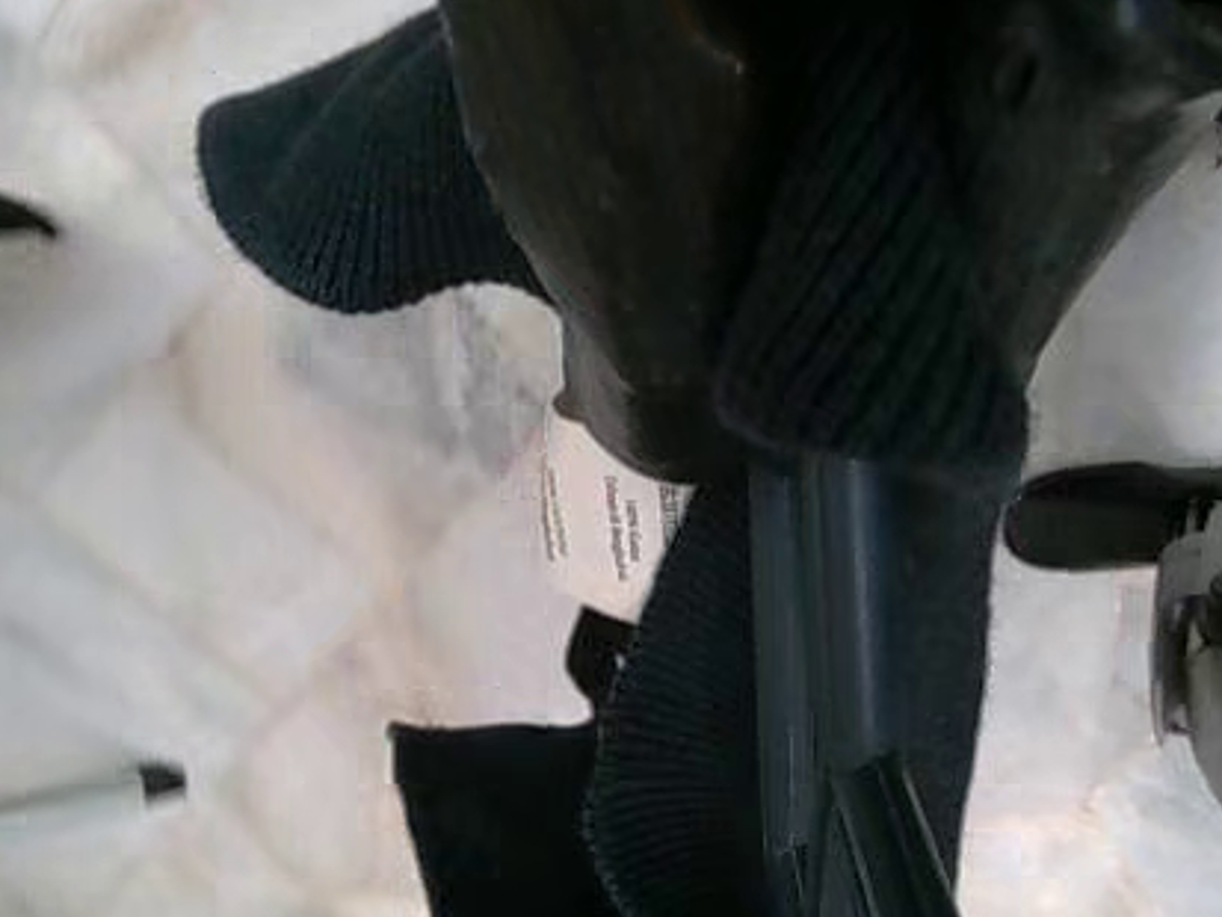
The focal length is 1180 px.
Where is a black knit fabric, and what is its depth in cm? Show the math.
Position in the image: (344, 184)
Endpoints: (309, 71), (397, 307)
Size in the image = √((397 − 309)² + (307 − 71)²) = 252 px
True size ≈ 2.5 cm
Distance from the camera = focal length × true size ÷ size in the image = 1180 × 2.5 ÷ 252 = 11.7 cm
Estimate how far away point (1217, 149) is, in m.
0.69
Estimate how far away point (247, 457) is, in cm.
87.8
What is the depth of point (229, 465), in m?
0.88
